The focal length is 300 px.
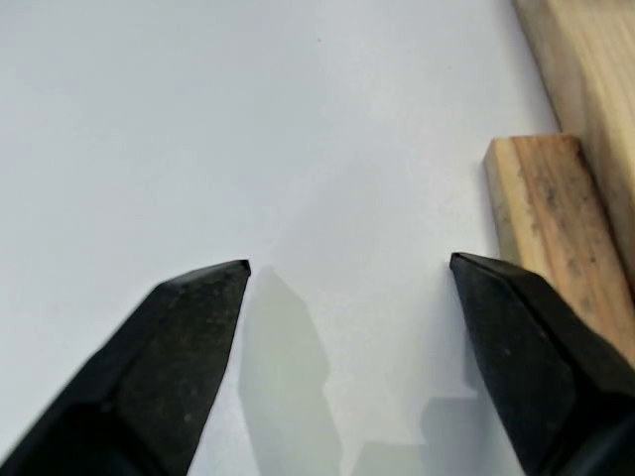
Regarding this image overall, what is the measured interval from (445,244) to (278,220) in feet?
0.206

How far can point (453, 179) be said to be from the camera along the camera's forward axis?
0.114m

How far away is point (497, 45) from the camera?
13.2 cm

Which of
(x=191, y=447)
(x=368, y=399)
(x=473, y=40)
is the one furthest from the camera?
(x=473, y=40)

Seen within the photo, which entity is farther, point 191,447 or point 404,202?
point 404,202

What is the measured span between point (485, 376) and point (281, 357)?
2.40 inches

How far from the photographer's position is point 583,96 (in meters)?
0.099

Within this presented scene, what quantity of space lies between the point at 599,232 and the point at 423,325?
60 mm

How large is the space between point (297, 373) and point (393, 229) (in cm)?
6.0

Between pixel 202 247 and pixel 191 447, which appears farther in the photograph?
pixel 202 247

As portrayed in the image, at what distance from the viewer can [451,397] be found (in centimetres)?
9.2

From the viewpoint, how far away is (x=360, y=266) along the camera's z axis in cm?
10.8

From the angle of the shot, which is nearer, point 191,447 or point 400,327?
point 191,447

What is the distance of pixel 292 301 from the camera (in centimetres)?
10.6

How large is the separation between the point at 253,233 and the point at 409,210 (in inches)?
2.36

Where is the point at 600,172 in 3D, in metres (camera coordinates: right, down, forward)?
(0.086, -0.026, 0.095)

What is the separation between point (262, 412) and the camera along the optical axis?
0.096 m

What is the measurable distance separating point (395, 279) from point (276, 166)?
67mm

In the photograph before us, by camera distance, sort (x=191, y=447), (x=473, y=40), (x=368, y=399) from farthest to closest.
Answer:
(x=473, y=40), (x=368, y=399), (x=191, y=447)

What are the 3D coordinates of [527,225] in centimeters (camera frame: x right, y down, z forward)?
(6.2, -0.9, 9.4)

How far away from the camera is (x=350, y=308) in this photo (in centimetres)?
10.3

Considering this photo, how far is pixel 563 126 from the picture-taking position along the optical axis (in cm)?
11.3

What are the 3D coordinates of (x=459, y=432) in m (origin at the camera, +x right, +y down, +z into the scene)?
(0.038, 0.053, 0.088)
